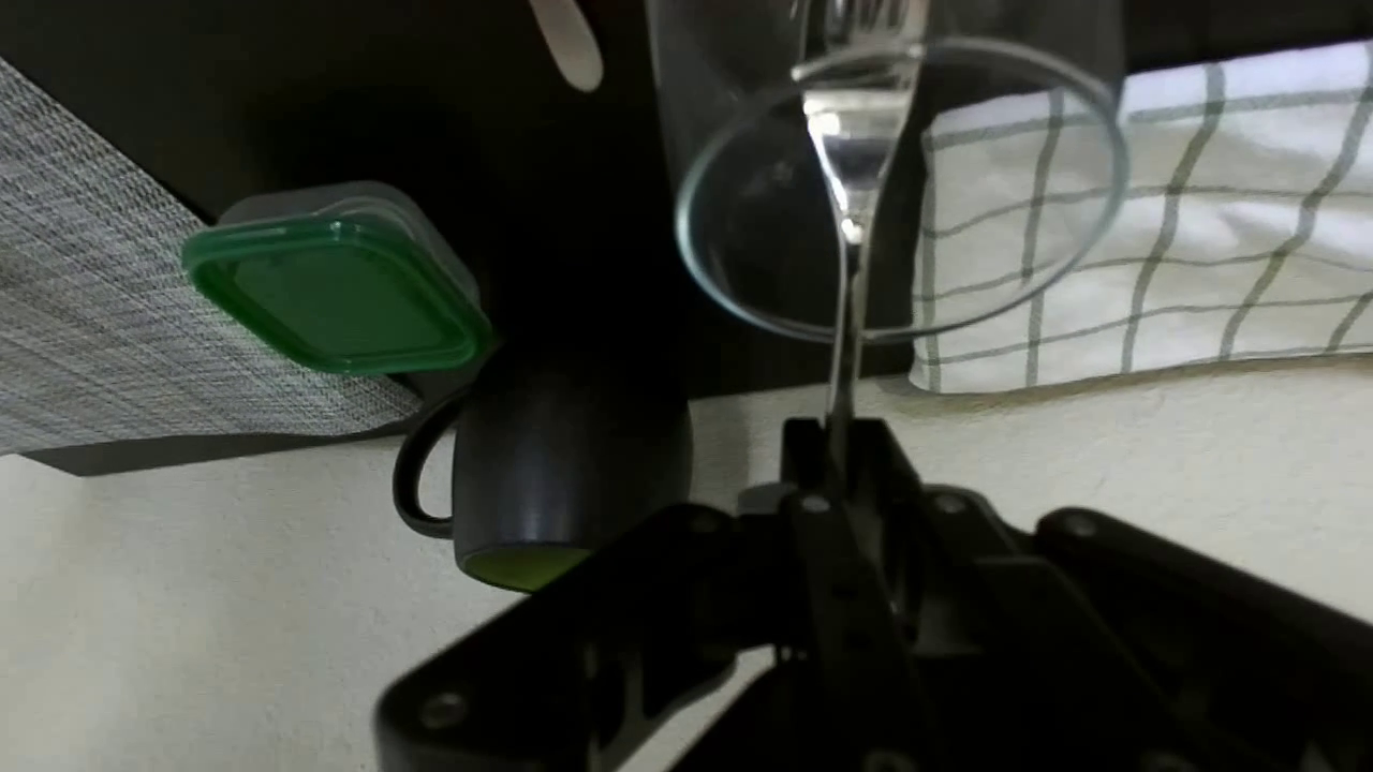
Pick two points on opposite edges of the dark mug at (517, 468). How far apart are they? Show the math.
Real span ≈ 13.5 cm
Endpoints: (415, 530), (670, 377)
Span in pixels = √((670 − 415)² + (530 − 377)²) = 297 px
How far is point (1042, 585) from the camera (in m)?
0.099
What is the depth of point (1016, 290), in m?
0.291
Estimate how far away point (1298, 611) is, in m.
0.101
